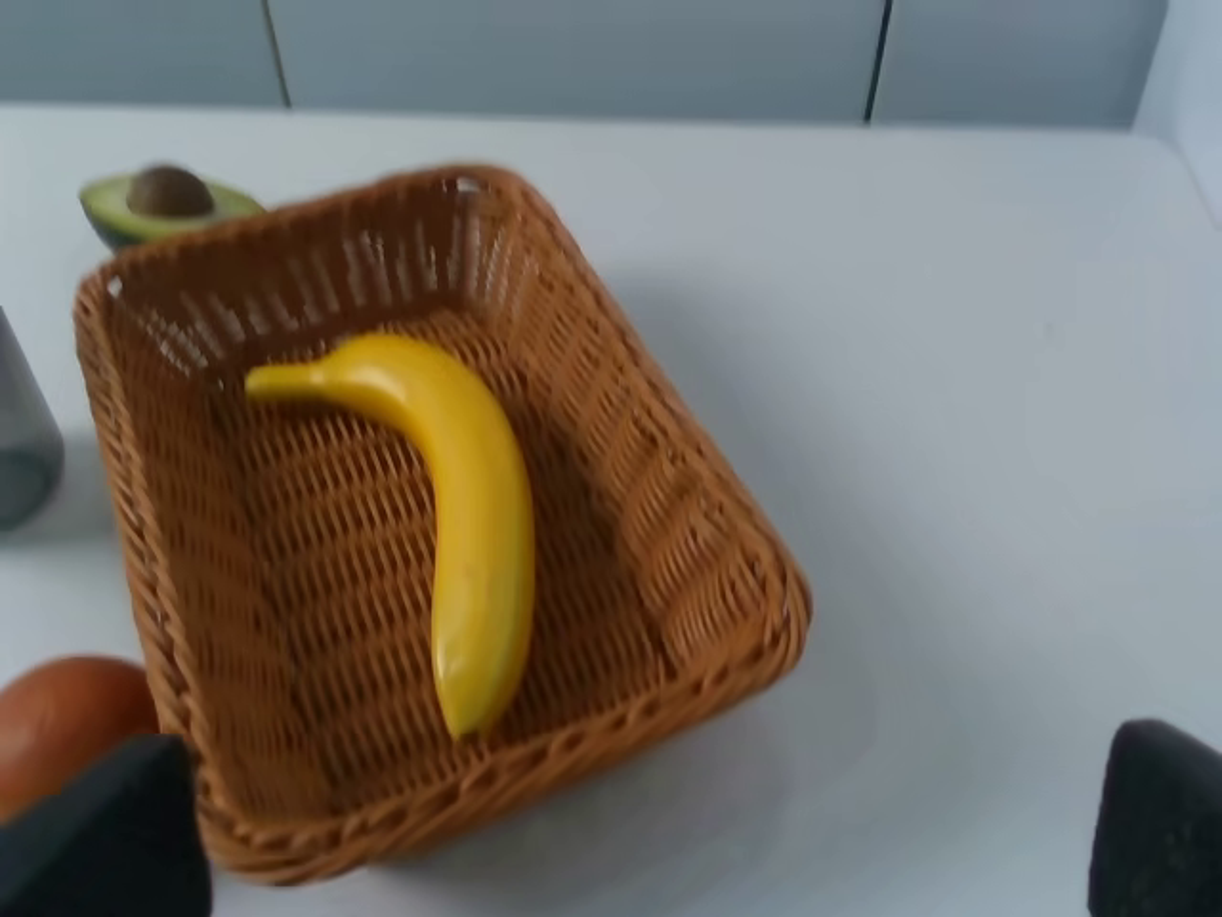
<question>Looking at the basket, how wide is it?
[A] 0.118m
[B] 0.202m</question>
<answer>B</answer>
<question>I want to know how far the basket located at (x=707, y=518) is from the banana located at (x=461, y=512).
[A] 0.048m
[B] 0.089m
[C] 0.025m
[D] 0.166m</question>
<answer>B</answer>
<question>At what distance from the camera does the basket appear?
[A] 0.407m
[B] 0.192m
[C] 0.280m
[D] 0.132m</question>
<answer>A</answer>
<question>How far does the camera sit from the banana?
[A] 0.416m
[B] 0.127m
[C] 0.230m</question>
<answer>A</answer>
